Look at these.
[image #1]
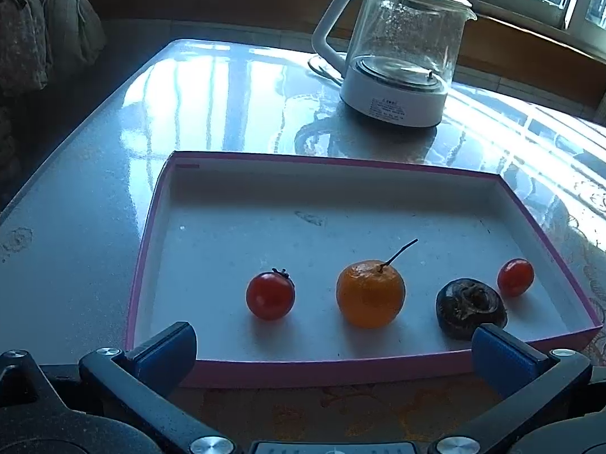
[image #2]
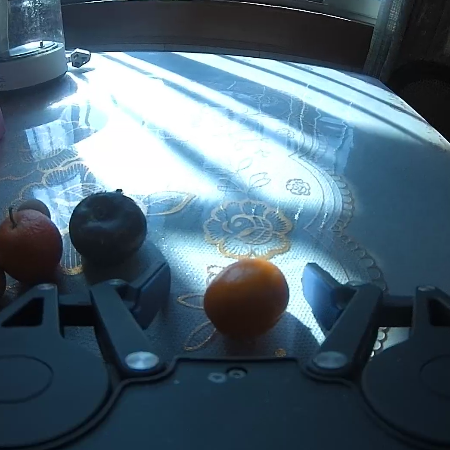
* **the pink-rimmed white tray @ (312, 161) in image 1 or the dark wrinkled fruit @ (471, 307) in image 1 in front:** The dark wrinkled fruit.
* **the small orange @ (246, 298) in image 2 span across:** 4 centimetres.
